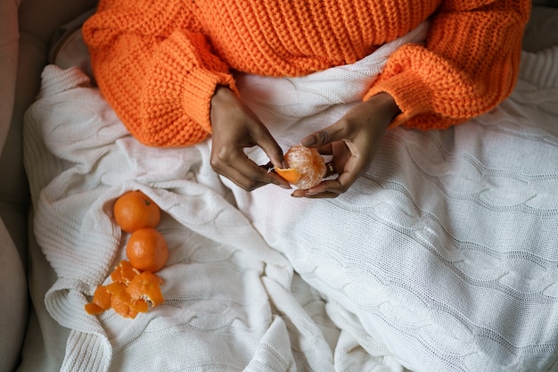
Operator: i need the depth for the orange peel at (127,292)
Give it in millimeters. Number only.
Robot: 1097
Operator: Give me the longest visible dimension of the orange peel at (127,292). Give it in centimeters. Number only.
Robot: 11
